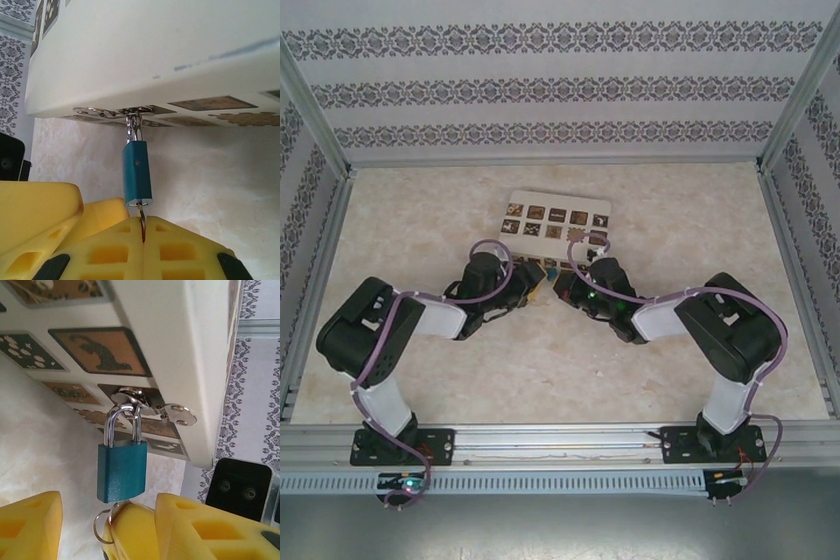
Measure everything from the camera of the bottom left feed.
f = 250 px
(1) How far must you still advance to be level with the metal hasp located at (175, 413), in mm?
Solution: 28 mm forward.
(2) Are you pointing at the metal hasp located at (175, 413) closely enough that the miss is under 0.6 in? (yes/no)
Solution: No.
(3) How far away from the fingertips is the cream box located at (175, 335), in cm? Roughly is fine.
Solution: 6 cm in a straight line.
